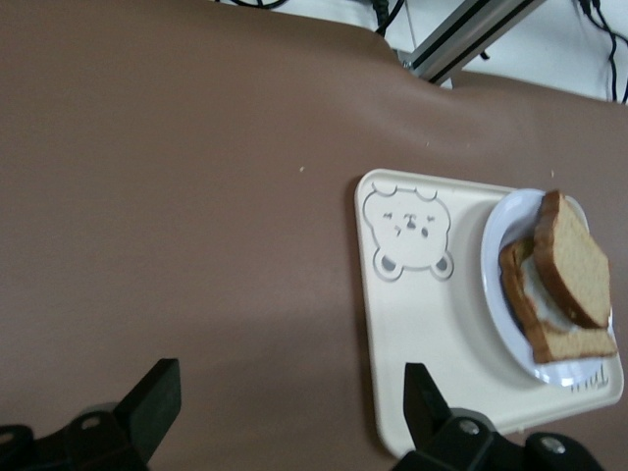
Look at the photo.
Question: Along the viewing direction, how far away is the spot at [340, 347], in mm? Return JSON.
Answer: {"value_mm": 334}

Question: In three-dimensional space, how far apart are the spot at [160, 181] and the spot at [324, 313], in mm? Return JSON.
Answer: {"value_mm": 175}

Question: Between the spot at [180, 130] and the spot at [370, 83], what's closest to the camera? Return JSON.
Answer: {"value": "spot at [180, 130]"}

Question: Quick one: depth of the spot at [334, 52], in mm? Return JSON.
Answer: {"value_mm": 417}

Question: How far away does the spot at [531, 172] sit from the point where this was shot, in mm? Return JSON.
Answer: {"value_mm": 526}

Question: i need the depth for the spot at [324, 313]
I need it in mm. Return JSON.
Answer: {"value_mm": 336}

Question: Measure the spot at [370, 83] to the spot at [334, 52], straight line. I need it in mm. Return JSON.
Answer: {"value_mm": 53}

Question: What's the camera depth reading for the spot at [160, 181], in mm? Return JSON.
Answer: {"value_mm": 301}

